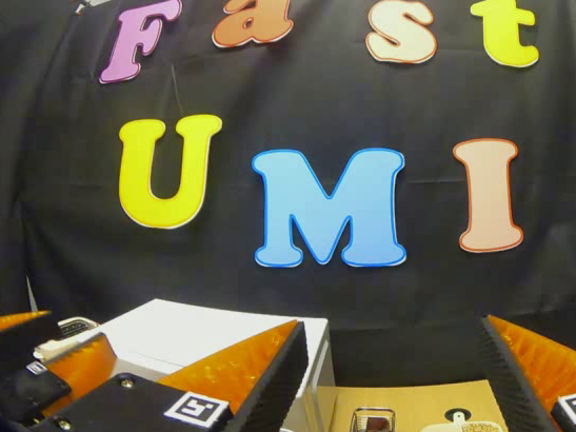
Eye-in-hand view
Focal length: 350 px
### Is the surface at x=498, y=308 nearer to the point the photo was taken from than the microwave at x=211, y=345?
no

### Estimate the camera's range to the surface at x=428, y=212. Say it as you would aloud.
sixty-seven centimetres

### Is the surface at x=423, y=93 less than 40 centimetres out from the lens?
no

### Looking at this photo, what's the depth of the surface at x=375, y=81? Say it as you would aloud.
sixty-nine centimetres

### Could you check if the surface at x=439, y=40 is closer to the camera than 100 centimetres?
yes

